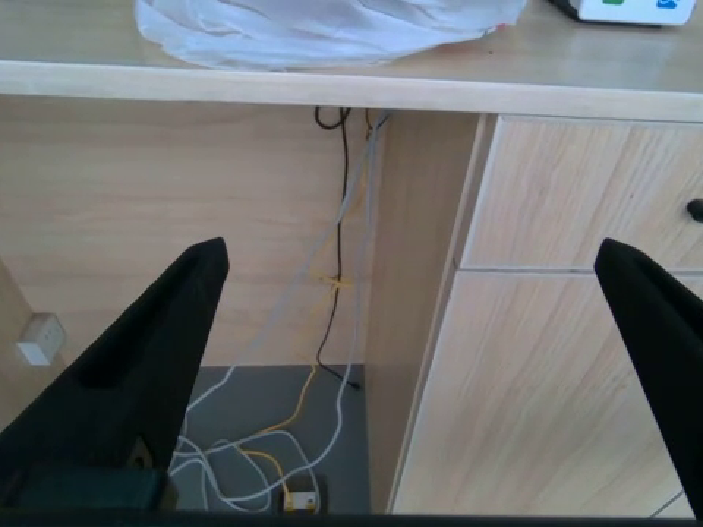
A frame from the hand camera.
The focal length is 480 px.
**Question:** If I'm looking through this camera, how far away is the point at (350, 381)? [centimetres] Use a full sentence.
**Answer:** The distance from the camera to the point at (350, 381) is 121.9 cm.

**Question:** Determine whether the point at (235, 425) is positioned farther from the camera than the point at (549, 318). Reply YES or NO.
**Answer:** YES.

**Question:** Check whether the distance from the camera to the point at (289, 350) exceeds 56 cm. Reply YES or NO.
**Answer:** YES.

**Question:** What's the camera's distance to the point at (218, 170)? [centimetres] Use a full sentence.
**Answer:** The point at (218, 170) appears at a camera distance of 89.1 cm.

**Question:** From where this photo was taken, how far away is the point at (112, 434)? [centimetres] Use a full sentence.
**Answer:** As far as I can tell, the point at (112, 434) is 7.3 cm from the camera.

